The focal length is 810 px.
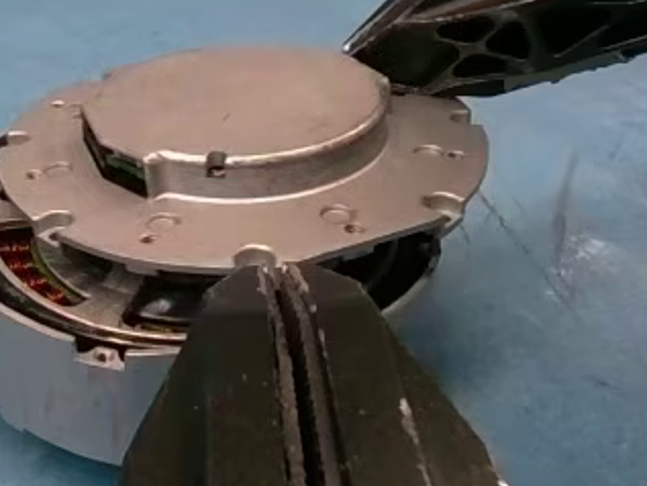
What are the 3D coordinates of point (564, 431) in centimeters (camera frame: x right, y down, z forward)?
(4.5, 3.5, 16.3)

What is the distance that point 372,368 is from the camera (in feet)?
0.25

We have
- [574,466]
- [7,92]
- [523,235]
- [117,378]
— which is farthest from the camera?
[7,92]

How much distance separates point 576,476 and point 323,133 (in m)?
0.08

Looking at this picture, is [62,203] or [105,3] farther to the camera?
[105,3]

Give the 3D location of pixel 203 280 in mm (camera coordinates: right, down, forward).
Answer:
(-17, 5, 117)

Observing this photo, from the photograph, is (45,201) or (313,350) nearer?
(313,350)

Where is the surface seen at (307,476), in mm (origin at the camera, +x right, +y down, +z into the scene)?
(-2, 19, 68)

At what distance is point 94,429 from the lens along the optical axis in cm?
11.8

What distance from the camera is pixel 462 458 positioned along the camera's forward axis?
70 millimetres

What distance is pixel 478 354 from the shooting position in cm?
17.7

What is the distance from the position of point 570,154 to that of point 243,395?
20.3cm

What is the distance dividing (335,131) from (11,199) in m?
0.05

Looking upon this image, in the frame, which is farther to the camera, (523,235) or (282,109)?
(523,235)

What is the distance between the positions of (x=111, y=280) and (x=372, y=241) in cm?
3.9

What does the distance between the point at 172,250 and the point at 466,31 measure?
66mm

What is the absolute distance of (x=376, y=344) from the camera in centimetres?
7.9

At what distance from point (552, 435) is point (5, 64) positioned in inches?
8.34

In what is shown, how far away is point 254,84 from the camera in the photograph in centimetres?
14.2

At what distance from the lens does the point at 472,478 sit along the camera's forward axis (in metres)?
0.07

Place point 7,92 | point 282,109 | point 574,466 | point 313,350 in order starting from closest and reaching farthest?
1. point 313,350
2. point 282,109
3. point 574,466
4. point 7,92

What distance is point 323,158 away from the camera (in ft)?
0.41

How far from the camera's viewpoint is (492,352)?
0.584ft
